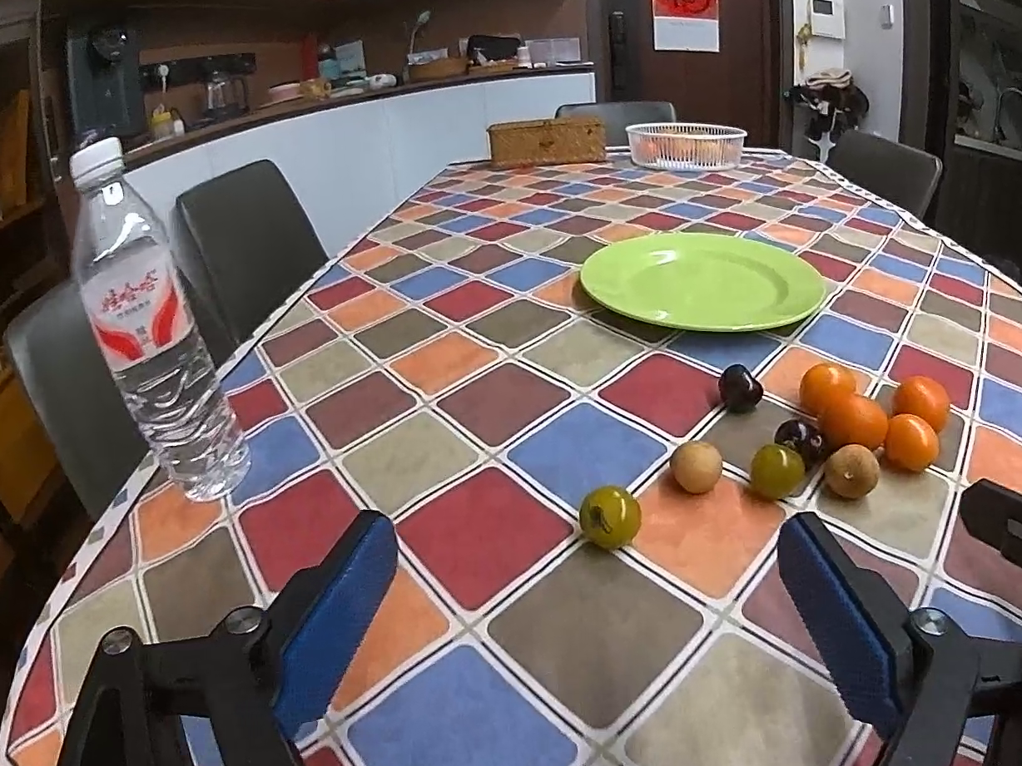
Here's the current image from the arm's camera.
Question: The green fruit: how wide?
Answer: About 2.8 cm.

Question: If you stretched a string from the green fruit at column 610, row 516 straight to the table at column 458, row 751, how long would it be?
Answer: roughly 12.0 cm

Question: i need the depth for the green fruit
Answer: I'd estimate 21.8 cm.

